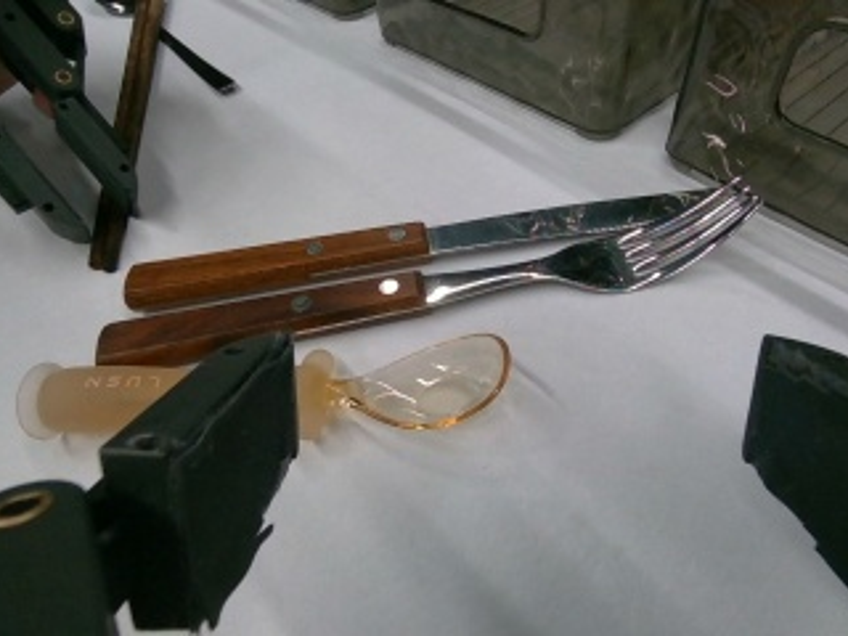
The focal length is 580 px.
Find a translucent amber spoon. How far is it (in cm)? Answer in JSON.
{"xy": [430, 390], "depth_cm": 15.7}
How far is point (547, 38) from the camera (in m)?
0.22
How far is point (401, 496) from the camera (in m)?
0.14
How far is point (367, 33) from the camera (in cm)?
30.7
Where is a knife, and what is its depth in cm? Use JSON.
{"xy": [197, 279], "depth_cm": 18.0}
